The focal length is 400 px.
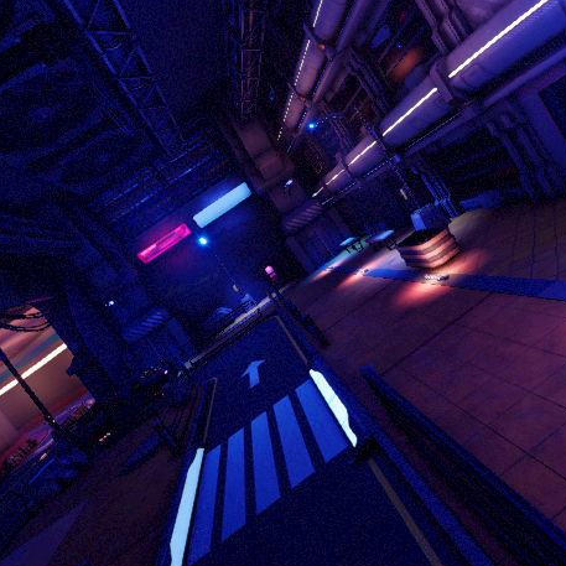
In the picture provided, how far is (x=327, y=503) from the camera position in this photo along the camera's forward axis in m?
5.86

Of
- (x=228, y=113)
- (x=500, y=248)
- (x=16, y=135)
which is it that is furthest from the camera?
(x=228, y=113)

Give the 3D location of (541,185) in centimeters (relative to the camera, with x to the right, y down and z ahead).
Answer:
(694, -264, 1046)

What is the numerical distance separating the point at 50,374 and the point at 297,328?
6542 cm

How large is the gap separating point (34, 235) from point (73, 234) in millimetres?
4381

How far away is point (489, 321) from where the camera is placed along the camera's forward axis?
23.1 feet

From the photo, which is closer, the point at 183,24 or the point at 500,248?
the point at 500,248

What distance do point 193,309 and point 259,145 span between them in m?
12.6

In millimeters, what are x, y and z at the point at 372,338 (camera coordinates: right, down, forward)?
(2184, 1341, 9739)

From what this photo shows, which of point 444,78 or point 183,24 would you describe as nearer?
point 444,78

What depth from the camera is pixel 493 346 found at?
632 centimetres

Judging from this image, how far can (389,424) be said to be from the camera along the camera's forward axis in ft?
20.5

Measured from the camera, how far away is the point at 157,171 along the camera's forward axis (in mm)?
25767

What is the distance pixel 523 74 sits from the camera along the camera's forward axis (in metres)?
8.87

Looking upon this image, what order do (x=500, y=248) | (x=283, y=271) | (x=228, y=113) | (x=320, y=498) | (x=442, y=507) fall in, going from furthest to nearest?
(x=283, y=271) → (x=228, y=113) → (x=500, y=248) → (x=320, y=498) → (x=442, y=507)

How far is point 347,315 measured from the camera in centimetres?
1277

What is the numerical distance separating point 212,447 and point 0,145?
43.6 feet

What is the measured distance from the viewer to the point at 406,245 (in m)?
12.2

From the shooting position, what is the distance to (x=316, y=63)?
16.1 metres

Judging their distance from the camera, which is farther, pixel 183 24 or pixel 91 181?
pixel 91 181

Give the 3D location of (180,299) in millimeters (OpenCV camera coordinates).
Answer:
(-7554, 1120, 29313)

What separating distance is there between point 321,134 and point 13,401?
7164 centimetres

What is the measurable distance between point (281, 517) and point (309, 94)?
18396mm
